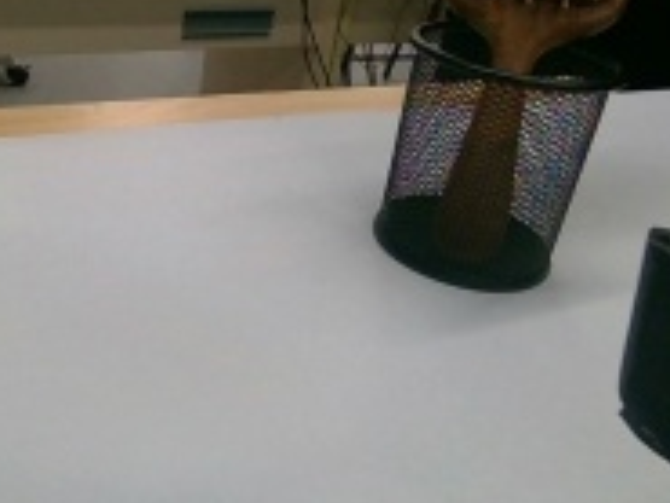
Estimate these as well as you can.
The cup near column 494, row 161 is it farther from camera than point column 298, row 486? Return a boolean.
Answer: true
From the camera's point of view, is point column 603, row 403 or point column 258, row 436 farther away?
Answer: point column 603, row 403
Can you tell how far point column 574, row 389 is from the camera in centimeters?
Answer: 32.0
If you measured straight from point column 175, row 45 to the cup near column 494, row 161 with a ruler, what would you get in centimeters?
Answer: 134.8
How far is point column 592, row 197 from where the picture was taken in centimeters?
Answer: 49.1
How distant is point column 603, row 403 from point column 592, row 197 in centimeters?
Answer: 20.2
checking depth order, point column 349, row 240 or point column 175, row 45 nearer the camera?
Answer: point column 349, row 240
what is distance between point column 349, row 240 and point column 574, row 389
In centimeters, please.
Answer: 12.0
